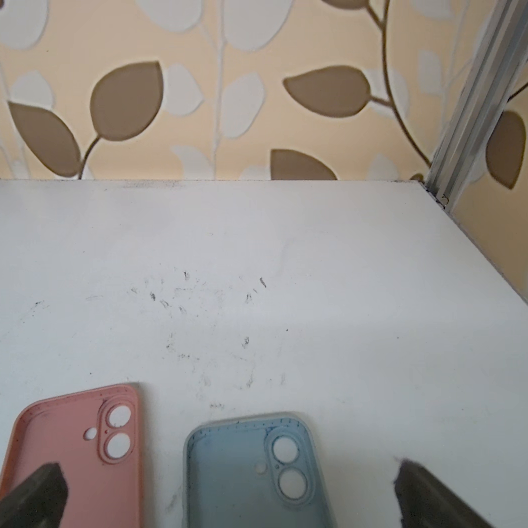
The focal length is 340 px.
Question: State whether the blue case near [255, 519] appears left or right of the gripper.
Answer: right

Question: How far forward is the blue case, measured from the fingertips along where the gripper points? A rough figure will do.
Answer: 2 inches

